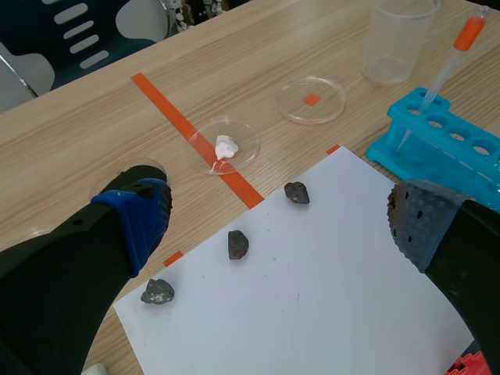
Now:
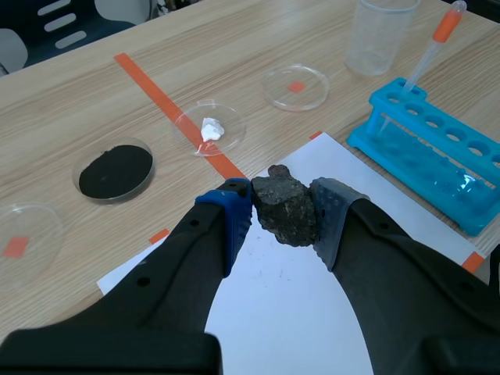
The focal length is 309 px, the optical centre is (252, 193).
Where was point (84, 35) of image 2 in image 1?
[107, 54]
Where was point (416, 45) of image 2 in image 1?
[437, 49]
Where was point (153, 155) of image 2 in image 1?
[167, 175]
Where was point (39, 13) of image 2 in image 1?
[65, 37]
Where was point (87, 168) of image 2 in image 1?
[104, 189]
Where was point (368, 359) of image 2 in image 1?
out of view
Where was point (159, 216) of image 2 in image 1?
[174, 238]
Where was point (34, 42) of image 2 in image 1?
[61, 64]
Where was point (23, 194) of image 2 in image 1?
[44, 216]
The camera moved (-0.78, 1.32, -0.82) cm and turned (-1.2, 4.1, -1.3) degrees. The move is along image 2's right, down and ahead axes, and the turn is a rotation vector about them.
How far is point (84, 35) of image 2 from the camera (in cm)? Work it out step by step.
Same point in image 1: (107, 54)
Lens distortion: small
Without the rotation = (107, 54) rotated by (1.2, -4.1, 1.3) degrees = (81, 37)
Parallax in x = 81 - 84 = -3 px, too small to triangulate
Estimated depth ≈ 105.4 cm
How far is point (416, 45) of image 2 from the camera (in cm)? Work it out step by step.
Same point in image 1: (437, 49)
Lens distortion: small
Without the rotation = (437, 49) rotated by (1.2, -4.1, 1.3) degrees = (413, 51)
Parallax in y = 51 - 45 = 6 px, too small to triangulate
Estimated depth ≈ 48.2 cm
